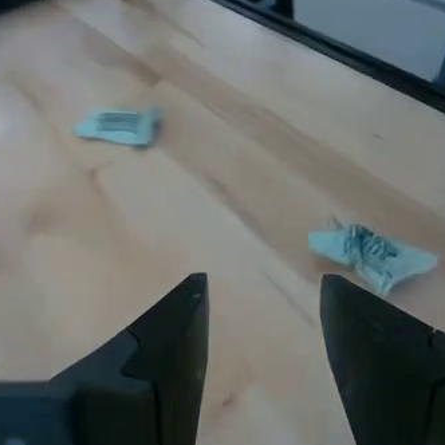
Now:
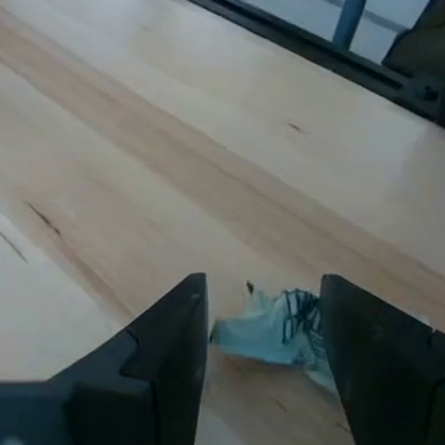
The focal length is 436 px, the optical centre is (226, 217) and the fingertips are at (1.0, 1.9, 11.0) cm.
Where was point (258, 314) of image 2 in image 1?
[332, 235]
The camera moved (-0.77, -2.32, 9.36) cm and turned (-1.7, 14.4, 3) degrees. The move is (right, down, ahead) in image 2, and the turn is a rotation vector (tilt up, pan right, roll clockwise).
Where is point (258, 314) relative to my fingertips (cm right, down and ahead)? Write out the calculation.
Same point in image 1: (332, 235)
Lens distortion: small
Without the rotation = (332, 235) rotated by (1.7, -14.4, -3) degrees = (221, 219)
Disparity in y = 219 − 314 = -95 px
Pixels from centre = 219 − 217 = 2 px
Depth = (focal length × move down − pixels from centre × move ahead) ÷ disparity = (436 × (-2.32) − 2 × 9.36) ÷ (-95) = (-1011.52 − 18.72) ÷ (-95) = -1030.24 ÷ (-95) = 10.8 cm
Right of the camera = (x − centre x) × depth ÷ focal length = (258 − 226) × 10.8 ÷ 436 = 0.8 cm
Down from the camera = (y − centre y) × depth ÷ focal length = (314 − 217) × 10.8 ÷ 436 = 2.4 cm
From the fingertips = (right, down, depth) − fingertips = (0.8, 2.4, 10.8) − (1.0, 1.9, 11.0) = (-0.2, 0.5, -0.2) cm
Between the fingers? yes
